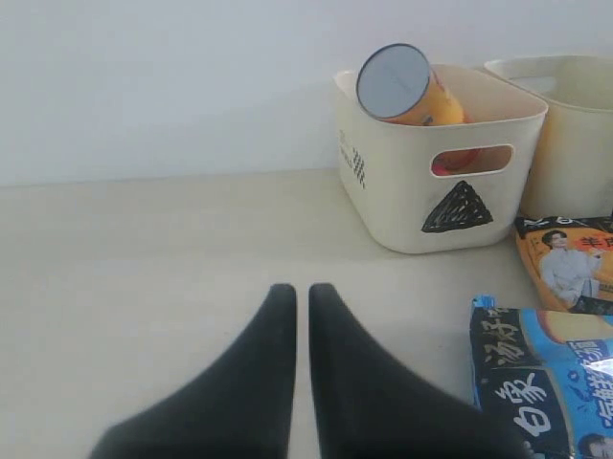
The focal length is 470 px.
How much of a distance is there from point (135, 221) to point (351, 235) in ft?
0.841

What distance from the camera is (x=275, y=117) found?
2.049ft

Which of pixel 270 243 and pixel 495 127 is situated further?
pixel 270 243

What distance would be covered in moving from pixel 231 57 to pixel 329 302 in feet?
1.729

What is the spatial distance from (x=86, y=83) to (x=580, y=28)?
61.6 cm

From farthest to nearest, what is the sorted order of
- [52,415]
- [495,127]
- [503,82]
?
[503,82], [495,127], [52,415]

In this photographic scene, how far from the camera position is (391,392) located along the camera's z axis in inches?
2.64

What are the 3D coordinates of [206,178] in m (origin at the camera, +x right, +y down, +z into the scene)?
(-0.139, -0.042, 0.666)

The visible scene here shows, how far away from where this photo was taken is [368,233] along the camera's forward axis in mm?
522

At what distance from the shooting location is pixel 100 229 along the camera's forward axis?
1.793ft

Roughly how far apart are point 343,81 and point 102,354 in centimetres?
38.8

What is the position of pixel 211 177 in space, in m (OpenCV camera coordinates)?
(-0.132, -0.044, 0.669)

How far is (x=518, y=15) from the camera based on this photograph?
0.580 meters

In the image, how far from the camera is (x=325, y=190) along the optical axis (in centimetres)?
62.2

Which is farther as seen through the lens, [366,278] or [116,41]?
[116,41]

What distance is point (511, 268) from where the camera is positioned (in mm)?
459

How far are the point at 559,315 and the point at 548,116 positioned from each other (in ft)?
0.652

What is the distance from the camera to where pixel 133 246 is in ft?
1.684

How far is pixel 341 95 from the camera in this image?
1.705 feet

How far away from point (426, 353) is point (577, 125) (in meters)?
0.253

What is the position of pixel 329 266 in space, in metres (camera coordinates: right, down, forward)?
(0.025, 0.058, 0.469)

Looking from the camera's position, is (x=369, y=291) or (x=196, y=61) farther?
(x=196, y=61)

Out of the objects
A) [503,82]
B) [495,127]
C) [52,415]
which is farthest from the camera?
[503,82]
